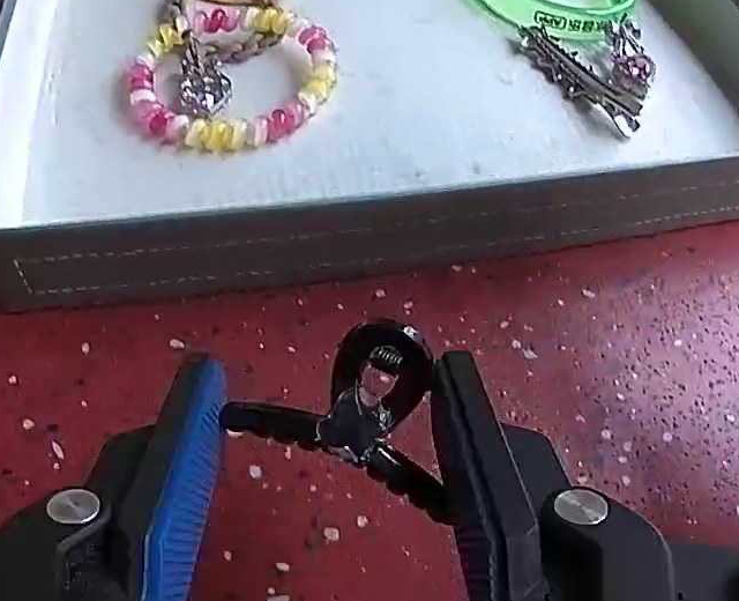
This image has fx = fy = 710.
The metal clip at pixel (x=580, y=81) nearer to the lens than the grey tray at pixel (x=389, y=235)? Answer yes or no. no
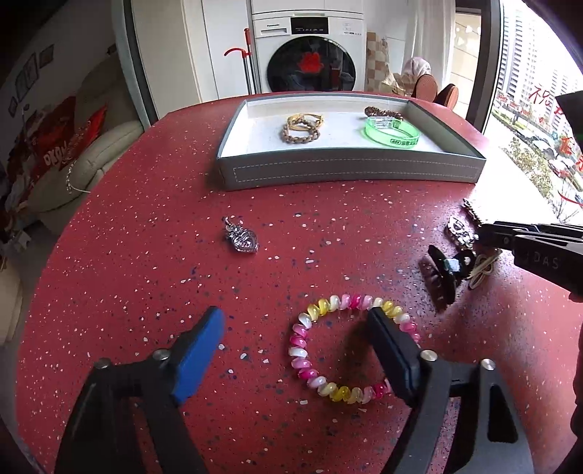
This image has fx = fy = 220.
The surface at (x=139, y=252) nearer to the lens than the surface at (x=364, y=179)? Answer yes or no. yes
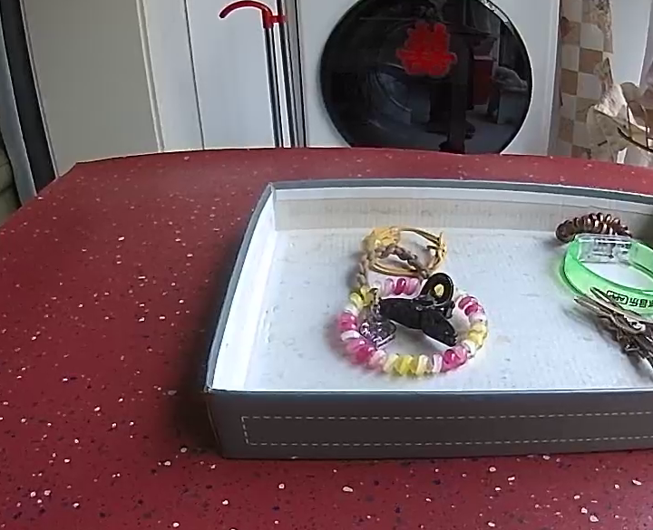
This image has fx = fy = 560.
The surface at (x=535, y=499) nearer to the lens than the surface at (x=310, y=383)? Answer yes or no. yes
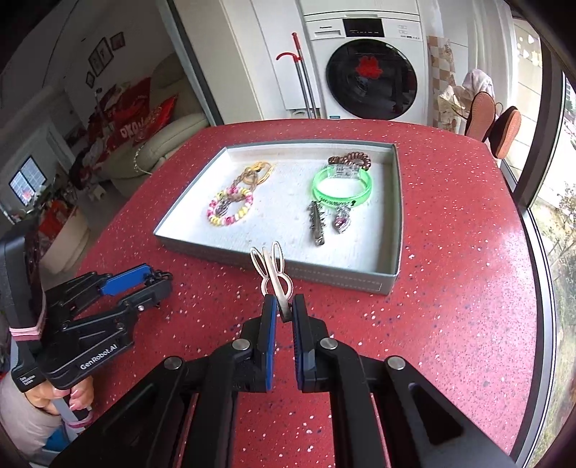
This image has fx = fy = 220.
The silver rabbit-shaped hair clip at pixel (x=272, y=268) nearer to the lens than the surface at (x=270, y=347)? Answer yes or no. no
